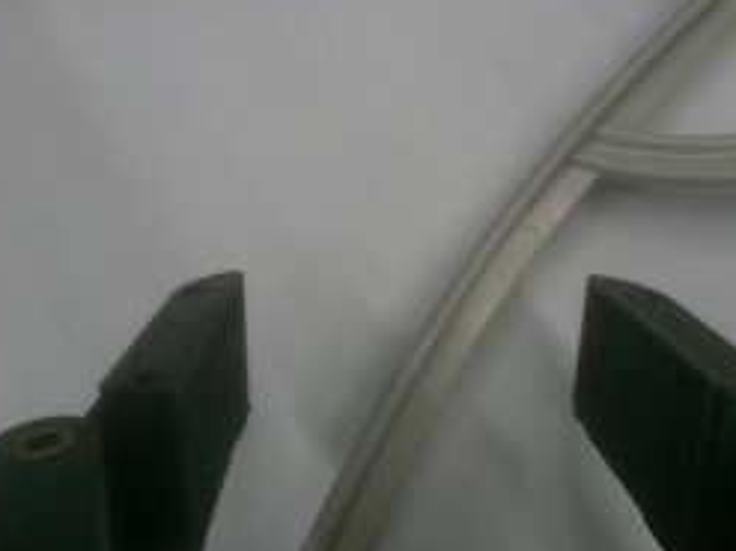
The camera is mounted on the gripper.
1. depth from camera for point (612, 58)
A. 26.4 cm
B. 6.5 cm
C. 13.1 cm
C
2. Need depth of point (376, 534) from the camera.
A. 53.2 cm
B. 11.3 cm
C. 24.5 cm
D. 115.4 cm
B
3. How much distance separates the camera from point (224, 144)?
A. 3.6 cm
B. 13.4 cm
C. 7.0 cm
B
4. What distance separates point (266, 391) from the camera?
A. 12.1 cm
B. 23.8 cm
A
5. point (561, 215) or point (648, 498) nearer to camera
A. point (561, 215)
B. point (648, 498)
B
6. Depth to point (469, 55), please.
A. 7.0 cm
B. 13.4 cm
B
